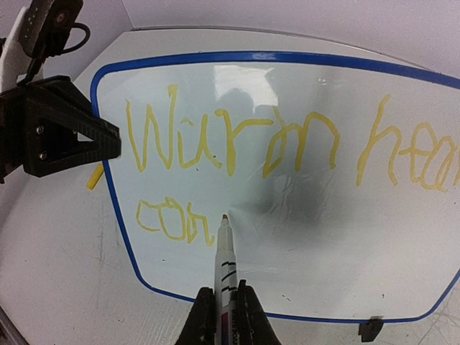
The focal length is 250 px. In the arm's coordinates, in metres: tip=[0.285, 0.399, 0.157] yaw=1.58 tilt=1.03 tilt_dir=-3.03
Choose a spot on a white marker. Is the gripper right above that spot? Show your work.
White marker: at (224, 267)
Where the gripper would land: (253, 303)
Error right in the picture ≈ -0.003 m
Error up in the picture ≈ 0.013 m
Picture right, in the arm's axes = (cos(yaw), sin(yaw)) = (cos(1.58), sin(1.58)) = (-0.009, 1.000)
Picture up, in the arm's axes = (-sin(yaw), cos(yaw)) = (-1.000, -0.009)
Move = error right * picture right + error up * picture up = -0.003 * (-0.009, 1.000) + 0.013 * (-1.000, -0.009) = (-0.013, -0.003) m
New position = tip + move = (0.285, 0.399) + (-0.013, -0.003) = (0.272, 0.396) m
Length of the move = sqrt((-0.013)^2 + (-0.003)^2) = 0.013 m
Lined up (within 0.02 m)? 0.013 < 0.02, so yes
